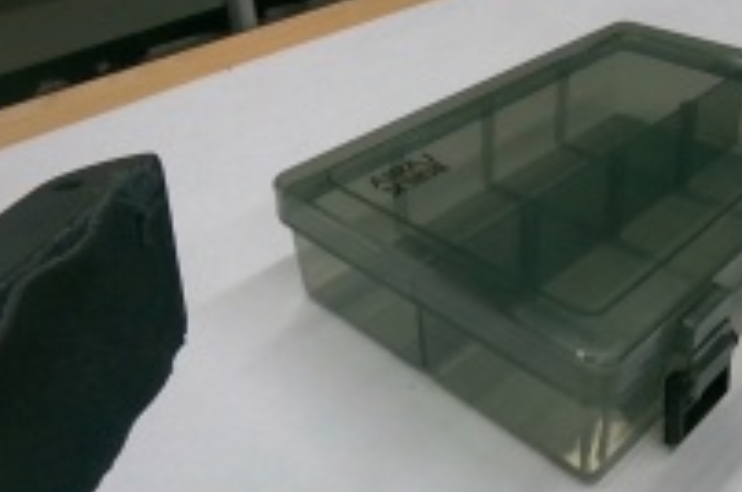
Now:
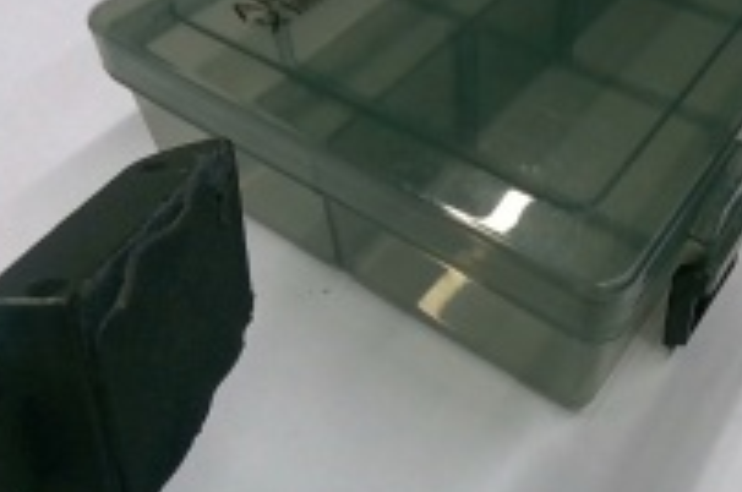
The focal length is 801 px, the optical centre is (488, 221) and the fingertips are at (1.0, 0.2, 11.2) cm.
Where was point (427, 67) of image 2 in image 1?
[501, 225]
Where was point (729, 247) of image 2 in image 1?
[708, 362]
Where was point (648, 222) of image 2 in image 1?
[639, 326]
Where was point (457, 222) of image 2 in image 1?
[504, 317]
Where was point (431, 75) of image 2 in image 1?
[502, 229]
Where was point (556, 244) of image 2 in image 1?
[571, 334]
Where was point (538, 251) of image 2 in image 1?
[557, 337]
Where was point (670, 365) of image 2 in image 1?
[669, 460]
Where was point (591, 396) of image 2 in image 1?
[602, 472]
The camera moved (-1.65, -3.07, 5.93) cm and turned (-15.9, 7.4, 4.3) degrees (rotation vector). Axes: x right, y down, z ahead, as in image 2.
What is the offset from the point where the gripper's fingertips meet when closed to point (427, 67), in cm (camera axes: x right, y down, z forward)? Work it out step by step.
Match in image 1: (501, 225)
Lens distortion: small
Without the rotation = (501, 225) rotated by (15.9, -7.4, -4.3) degrees = (387, -1)
Disparity in y = -1 − 67 = -68 px
Pixels from centre = -1 − 221 = -222 px
Depth = (focal length × move down − pixels from centre × move ahead) ÷ disparity = (801 × (-3.07) − (-222) × 5.93) ÷ (-68) = (-2459.07 − (-1316.46)) ÷ (-68) = -1142.61 ÷ (-68) = 16.8 cm
Right of the camera = (x − centre x) × depth ÷ focal length = (427 − 488) × 16.8 ÷ 801 = -1.3 cm
Down from the camera = (y − centre y) × depth ÷ focal length = (67 − 221) × 16.8 ÷ 801 = -3.2 cm
From the fingertips = (right, down, depth) − fingertips = (-1.3, -3.2, 16.8) − (1.0, 0.2, 11.2) = (-2.3, -3.4, 5.6) cm
Is that point where the fingertips would close? no
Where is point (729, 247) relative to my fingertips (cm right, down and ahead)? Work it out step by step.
Match in image 1: (708, 362)
Lens distortion: small
Without the rotation = (708, 362) rotated by (15.9, -7.4, -4.3) degrees = (600, 125)
Disparity in x = 600 − 729 = -129 px
Pixels from centre = 600 − 488 = 112 px
Depth = (focal length × move right − pixels from centre × move ahead) ÷ disparity = (801 × (-1.65) − 112 × 5.93) ÷ (-129) = (-1321.65 − 664.16) ÷ (-129) = -1985.81 ÷ (-129) = 15.4 cm
Right of the camera = (x − centre x) × depth ÷ focal length = (729 − 488) × 15.4 ÷ 801 = 4.6 cm
Down from the camera = (y − centre y) × depth ÷ focal length = (247 − 221) × 15.4 ÷ 801 = 0.5 cm
From the fingertips = (right, down, depth) − fingertips = (4.6, 0.5, 15.4) − (1.0, 0.2, 11.2) = (3.6, 0.3, 4.2) cm
Is that point where the fingertips would close? no
